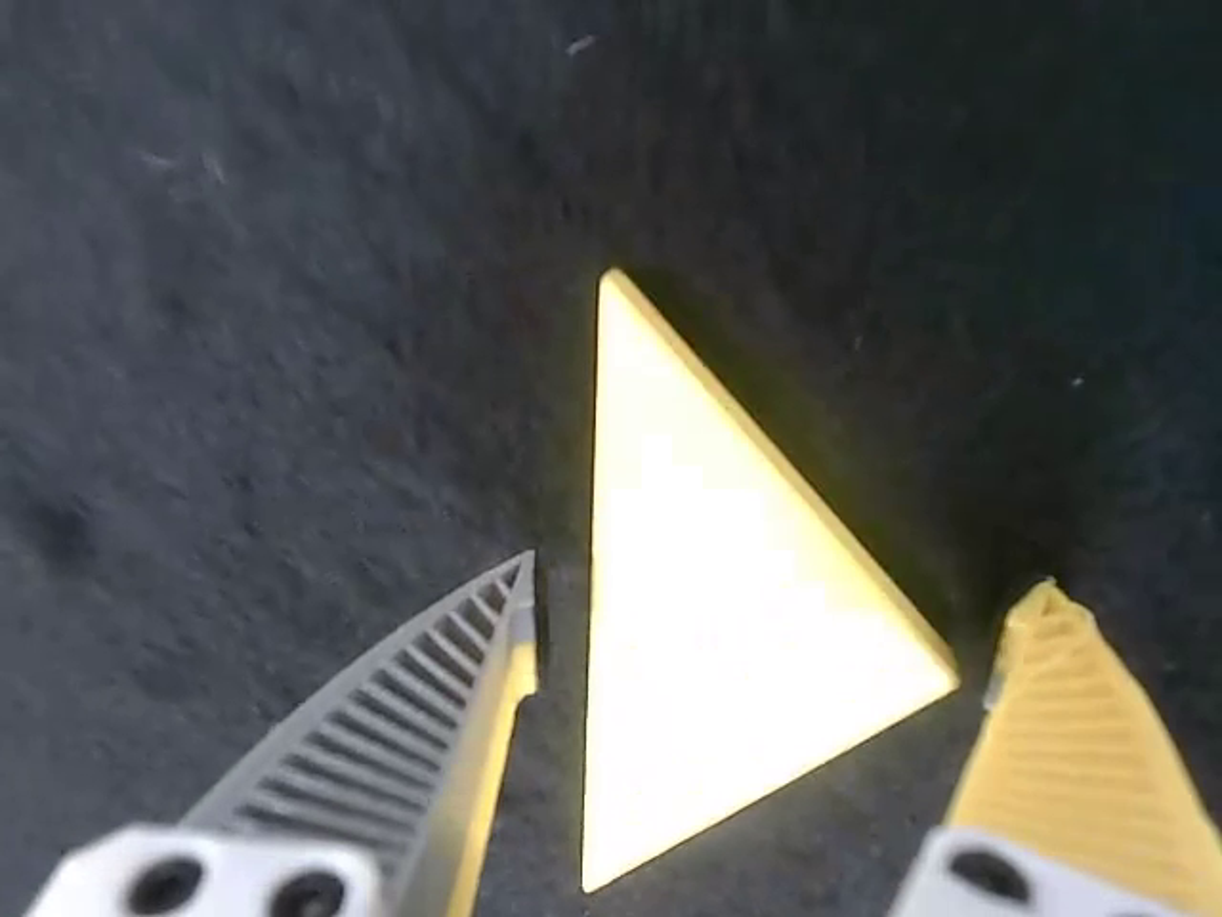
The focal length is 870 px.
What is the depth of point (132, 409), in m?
0.127
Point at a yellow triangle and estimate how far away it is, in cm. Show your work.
Location: (707, 612)
Endpoints: (591, 580), (898, 588)
Span in the image = sqrt((898 - 591)^2 + (588 - 580)^2) = 307 px
Physical span: about 3.9 cm
Distance from the camera = focal length * physical span / span in the image = 870 * 3.9 / 307 = 11.1 cm
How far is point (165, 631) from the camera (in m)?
0.140
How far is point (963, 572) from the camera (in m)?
0.111
